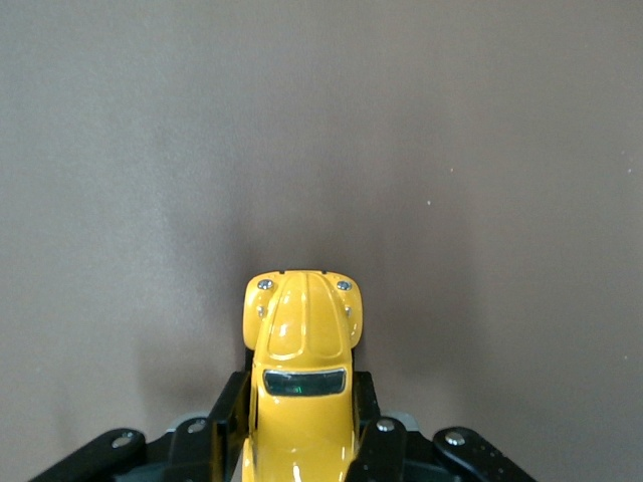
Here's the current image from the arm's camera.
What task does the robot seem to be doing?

It seems to be picking up or moving a yellow toy car with its gripper.

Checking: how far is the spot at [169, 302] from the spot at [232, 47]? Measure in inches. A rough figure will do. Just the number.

4

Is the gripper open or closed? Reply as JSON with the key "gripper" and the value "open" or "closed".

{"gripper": "closed"}

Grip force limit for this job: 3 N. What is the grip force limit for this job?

3 N

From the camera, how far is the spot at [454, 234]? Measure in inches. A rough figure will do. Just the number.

7

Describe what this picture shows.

A yellow toy car sits between the black fingers of a gripper, in front of a plain grey surface.

